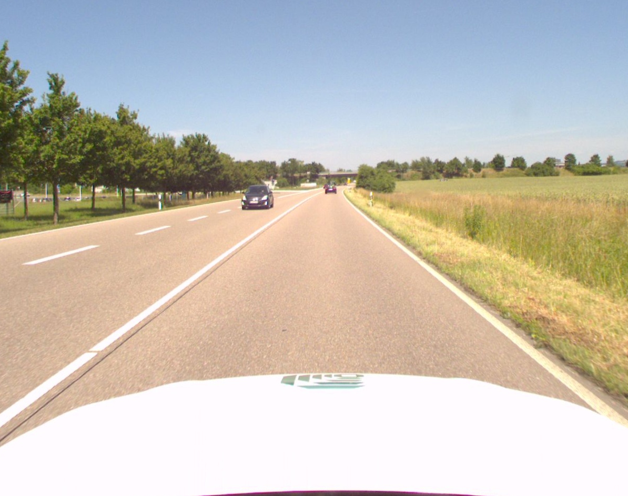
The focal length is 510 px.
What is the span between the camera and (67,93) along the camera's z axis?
92.7 ft

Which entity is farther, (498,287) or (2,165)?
(2,165)

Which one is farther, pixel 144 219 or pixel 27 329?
pixel 144 219

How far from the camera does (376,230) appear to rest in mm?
16404

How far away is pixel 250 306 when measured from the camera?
6.55m

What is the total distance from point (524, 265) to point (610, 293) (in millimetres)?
2183

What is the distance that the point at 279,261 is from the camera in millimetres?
10144

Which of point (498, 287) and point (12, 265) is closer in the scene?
point (498, 287)

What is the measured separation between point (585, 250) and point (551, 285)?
2148mm

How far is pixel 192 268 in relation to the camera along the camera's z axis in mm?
9467

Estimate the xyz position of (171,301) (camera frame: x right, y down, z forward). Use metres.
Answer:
(-1.87, 0.67, 6.83)

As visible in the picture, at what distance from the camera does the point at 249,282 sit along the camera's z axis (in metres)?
8.04

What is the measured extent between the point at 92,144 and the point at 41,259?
18.7 metres

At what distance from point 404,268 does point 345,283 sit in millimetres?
1670

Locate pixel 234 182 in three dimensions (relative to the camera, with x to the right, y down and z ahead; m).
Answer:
(-12.23, -10.11, 77.45)

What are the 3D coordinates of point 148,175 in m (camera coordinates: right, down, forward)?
(-12.32, -5.39, 37.53)

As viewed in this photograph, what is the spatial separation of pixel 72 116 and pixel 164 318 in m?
26.7

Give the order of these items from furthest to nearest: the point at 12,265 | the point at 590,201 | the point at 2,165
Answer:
1. the point at 590,201
2. the point at 2,165
3. the point at 12,265

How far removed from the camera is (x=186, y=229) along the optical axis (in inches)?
699

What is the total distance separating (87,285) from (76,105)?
80.7 feet

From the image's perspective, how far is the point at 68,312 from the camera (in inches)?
252

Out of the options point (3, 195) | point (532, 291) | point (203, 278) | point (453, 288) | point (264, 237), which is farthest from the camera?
point (3, 195)

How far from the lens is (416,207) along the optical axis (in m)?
23.7
